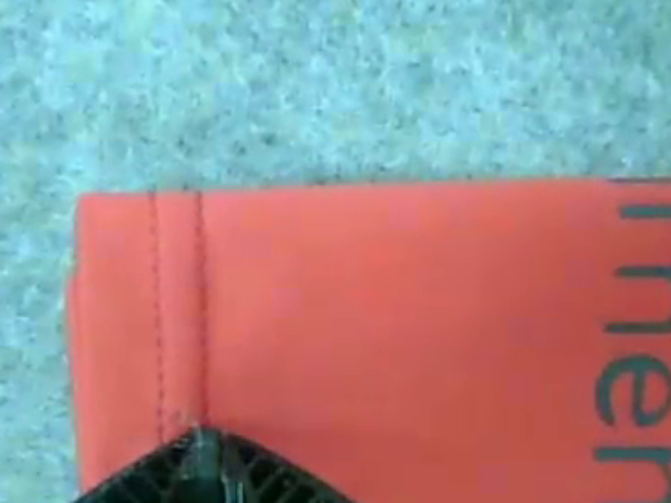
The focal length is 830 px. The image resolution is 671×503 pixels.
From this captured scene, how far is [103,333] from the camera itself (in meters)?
0.12

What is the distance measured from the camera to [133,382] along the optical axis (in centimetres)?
12.3

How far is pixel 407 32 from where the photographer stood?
0.14m

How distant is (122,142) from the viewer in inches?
5.33

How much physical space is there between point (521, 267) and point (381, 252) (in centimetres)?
2.1

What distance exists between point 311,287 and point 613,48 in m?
0.07

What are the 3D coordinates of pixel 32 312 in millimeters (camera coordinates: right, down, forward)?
(-48, 10, 129)

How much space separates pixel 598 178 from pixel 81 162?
85mm

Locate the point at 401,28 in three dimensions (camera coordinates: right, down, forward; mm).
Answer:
(11, -37, 145)

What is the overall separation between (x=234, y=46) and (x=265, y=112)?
12mm

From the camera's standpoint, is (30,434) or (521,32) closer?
(30,434)

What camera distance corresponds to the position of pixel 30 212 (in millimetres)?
131

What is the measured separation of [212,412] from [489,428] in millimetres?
42

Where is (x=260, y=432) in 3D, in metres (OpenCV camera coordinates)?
(-0.011, 0.027, 0.125)

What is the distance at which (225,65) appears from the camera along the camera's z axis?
0.14 m

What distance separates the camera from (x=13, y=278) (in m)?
0.13

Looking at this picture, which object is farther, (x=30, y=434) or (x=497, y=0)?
(x=497, y=0)

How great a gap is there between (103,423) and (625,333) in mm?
80

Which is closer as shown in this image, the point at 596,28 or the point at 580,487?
the point at 580,487

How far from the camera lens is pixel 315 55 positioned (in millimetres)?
142

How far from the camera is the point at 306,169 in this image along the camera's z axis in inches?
5.44
